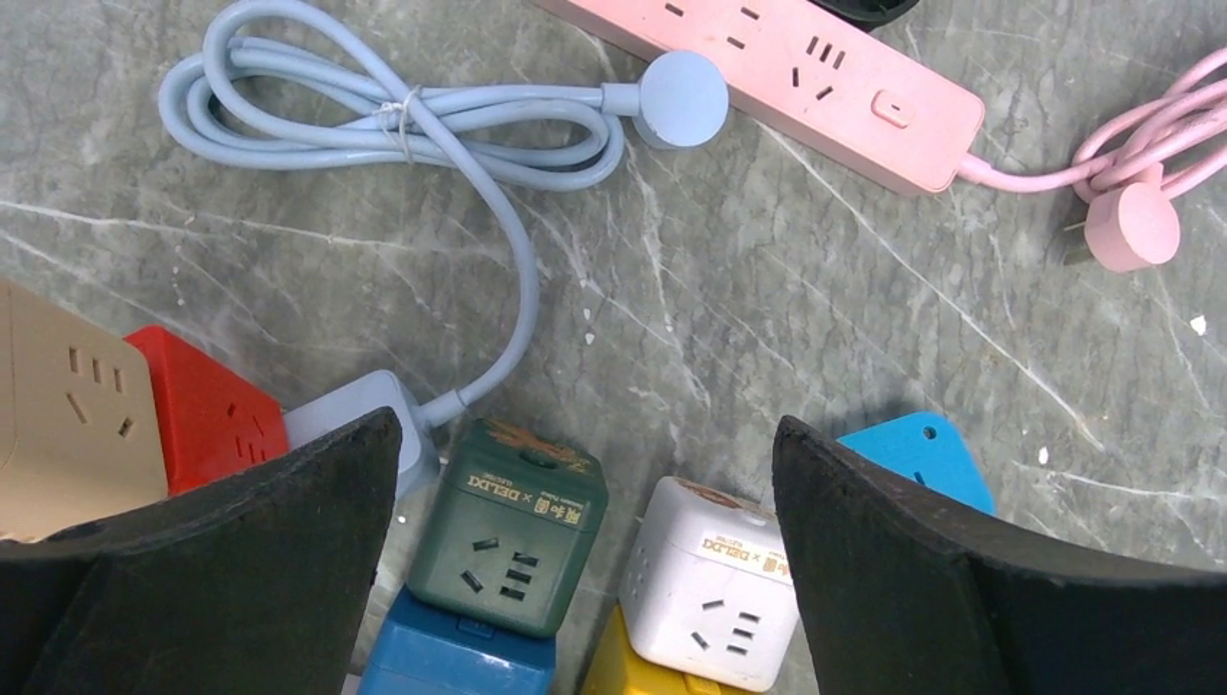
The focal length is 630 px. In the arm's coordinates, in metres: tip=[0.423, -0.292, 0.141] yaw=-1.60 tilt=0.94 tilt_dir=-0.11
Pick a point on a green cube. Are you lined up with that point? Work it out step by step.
Green cube: pixel (521, 500)
Going straight down, the gripper lands at: (569, 404)
Error right in the image ≈ -0.018 m
Error up in the image ≈ -0.030 m
Image right, in the arm's axes = (cos(yaw), sin(yaw)) = (cos(-1.60), sin(-1.60)) = (-0.029, -1.000)
Image up, in the arm's axes = (-sin(yaw), cos(yaw)) = (1.000, -0.029)
Move = error right × image right + error up × image up = -0.018 × (-0.029, -1.000) + (-0.030) × (1.000, -0.029) = (-0.029, 0.019) m
Goal = tip + move = (0.423, -0.292) + (-0.029, 0.019) = (0.394, -0.273) m
Distance to move = √((-0.029)² + 0.019²) = 0.035 m
Lined up (within 0.02 m)? 0.035 ≥ 0.02, so no
